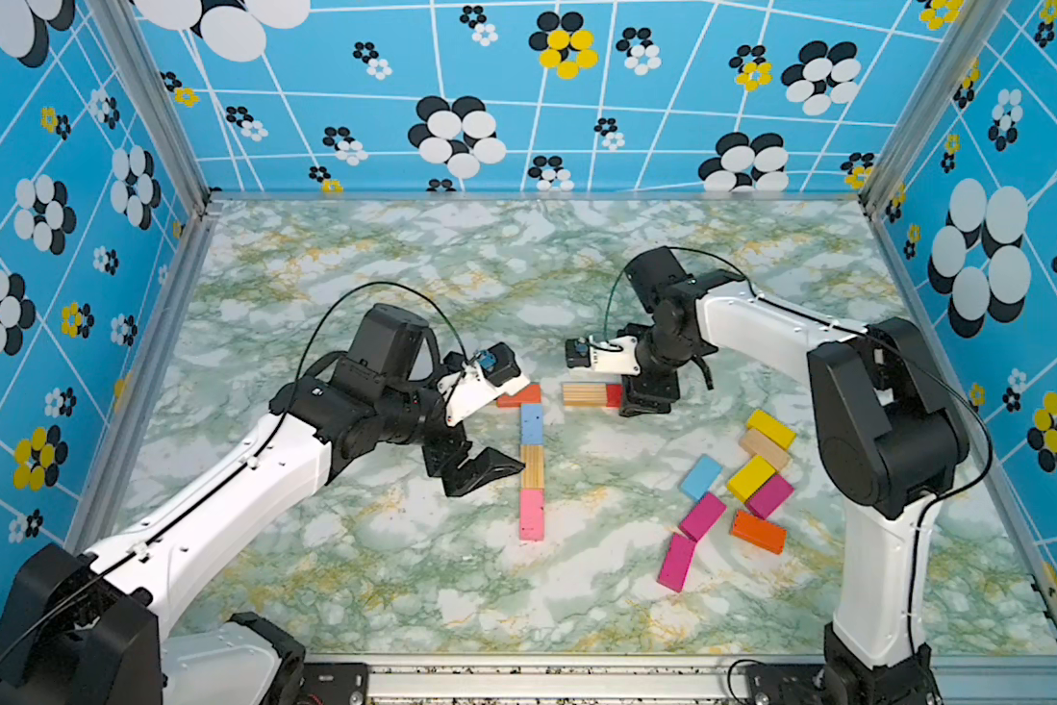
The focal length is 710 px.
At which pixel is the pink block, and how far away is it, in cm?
(531, 503), 88.5 cm
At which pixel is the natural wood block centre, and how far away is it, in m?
(576, 394), 0.976 m
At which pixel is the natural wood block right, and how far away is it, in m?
(754, 443), 0.933 m
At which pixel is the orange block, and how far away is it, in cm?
(743, 524), 87.9 cm
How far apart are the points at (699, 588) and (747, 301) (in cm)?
37.0
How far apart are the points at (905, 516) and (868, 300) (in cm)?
60.2
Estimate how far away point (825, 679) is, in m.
0.682
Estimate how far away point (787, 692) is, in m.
0.749
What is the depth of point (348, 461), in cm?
61.0
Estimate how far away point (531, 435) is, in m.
0.937
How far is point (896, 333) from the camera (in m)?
0.561
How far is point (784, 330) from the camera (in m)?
0.622
